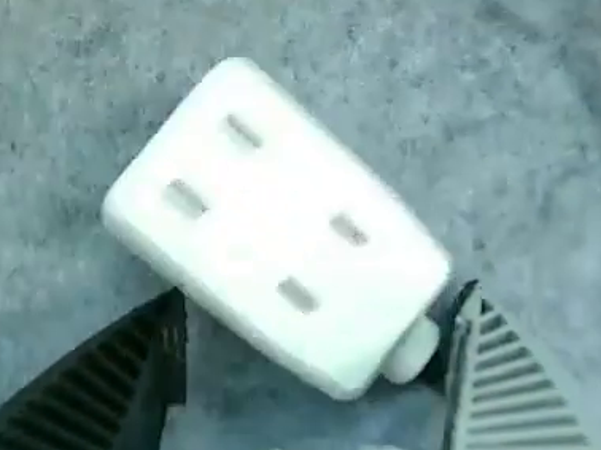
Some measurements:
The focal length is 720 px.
the spot at [571, 69] depth (from camera) ... 11 centimetres
distance from camera to the spot at [110, 302] ... 11 centimetres
Euclidean the spot at [102, 29]–the spot at [69, 226] ... 3 centimetres
camera depth of the spot at [5, 374] ... 11 centimetres
camera range to the spot at [2, 96] ... 12 centimetres
estimated depth of the spot at [69, 226] ... 11 centimetres
